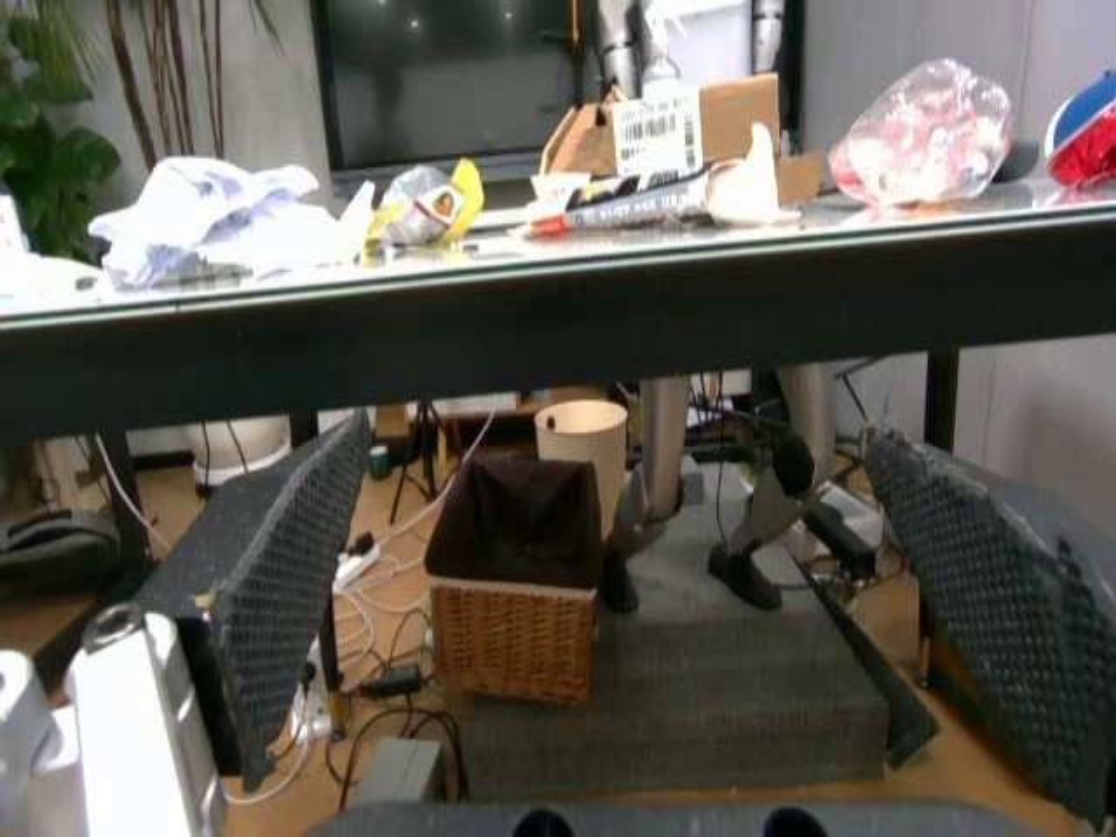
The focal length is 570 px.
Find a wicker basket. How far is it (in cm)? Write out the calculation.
Location: (510, 640)
Edges: (435, 634), (591, 648)
Apparent size = √((591 - 435)² + (648 - 634)²) = 157 px
Actual size ≈ 28.9 cm
Depth = focal length × actual size / apparent size = 570 × 28.9 / 157 = 104.9 cm
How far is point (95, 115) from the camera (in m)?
2.38
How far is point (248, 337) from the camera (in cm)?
25.1
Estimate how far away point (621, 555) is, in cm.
127.0
